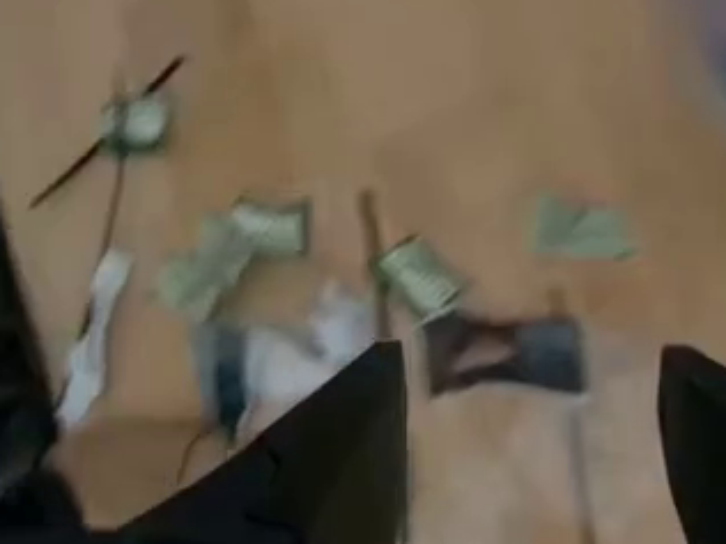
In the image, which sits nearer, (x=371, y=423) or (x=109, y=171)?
(x=371, y=423)

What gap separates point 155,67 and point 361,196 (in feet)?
0.535

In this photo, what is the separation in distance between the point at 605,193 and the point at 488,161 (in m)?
0.069

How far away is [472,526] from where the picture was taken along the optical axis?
415 millimetres

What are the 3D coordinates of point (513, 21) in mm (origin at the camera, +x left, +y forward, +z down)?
(-87, 417, -145)

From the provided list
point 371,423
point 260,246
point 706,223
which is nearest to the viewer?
point 371,423

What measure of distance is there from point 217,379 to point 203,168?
0.425 ft

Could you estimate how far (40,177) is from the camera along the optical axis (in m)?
0.508

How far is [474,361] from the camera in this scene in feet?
1.355

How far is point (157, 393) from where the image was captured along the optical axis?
1.564 ft

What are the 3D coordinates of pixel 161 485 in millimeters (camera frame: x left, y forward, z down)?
(116, 457, 125)

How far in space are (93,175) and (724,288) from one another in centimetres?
39.0

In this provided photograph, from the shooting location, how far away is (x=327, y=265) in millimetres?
446

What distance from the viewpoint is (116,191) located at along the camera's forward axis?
491 mm

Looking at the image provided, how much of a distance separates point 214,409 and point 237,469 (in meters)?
0.404

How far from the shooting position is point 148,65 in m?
0.488

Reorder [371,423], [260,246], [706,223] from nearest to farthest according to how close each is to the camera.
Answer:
[371,423], [706,223], [260,246]

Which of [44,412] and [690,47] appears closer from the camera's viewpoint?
[690,47]

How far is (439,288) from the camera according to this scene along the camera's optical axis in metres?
0.422

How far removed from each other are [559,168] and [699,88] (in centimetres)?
8.8

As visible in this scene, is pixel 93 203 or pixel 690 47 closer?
pixel 690 47

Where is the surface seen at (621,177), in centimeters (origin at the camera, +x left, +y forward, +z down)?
(-14.3, 39.6, -5.2)

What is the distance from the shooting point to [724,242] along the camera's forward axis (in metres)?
0.379
